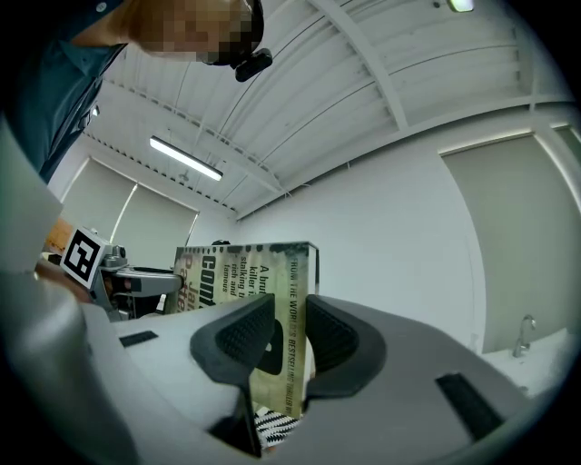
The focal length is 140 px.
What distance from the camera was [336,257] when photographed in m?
1.30

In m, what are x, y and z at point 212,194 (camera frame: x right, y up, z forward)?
(-1.915, 0.842, 3.012)

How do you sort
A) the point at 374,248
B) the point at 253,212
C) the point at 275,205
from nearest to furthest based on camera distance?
the point at 374,248 < the point at 275,205 < the point at 253,212

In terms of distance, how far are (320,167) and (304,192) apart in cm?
46.3

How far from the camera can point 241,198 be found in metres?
3.00

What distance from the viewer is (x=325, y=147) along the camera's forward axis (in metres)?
1.54

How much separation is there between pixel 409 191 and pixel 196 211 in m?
4.03

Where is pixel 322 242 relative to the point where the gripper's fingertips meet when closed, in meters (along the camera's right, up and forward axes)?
(0.353, -0.088, 1.384)

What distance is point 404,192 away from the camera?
0.98 m

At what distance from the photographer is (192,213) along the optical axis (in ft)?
10.01

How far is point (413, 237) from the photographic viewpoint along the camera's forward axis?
837mm

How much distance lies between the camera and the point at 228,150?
1.68m

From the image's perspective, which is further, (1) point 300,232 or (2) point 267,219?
(2) point 267,219

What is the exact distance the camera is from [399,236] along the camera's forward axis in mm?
922

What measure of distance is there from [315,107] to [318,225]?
4.266ft

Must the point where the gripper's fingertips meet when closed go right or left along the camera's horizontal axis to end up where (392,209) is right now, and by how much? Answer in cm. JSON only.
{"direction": "right", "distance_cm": 88.8}

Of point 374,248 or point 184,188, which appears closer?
point 374,248

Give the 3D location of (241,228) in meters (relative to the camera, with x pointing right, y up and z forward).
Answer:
(-1.310, 0.025, 3.424)

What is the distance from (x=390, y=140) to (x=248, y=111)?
1555 mm

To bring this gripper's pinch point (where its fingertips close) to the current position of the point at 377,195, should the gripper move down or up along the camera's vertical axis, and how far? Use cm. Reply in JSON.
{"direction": "up", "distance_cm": 37.8}

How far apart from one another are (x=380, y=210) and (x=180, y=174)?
286.5cm

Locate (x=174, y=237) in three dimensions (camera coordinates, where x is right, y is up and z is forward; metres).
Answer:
(-2.789, -0.194, 2.680)

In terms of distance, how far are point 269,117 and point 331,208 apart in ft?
4.17

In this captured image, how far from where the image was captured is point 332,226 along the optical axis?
4.800 ft

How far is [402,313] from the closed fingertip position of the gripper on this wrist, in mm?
1151

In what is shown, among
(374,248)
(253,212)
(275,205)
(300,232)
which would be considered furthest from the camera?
(253,212)

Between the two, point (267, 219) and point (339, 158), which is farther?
point (267, 219)
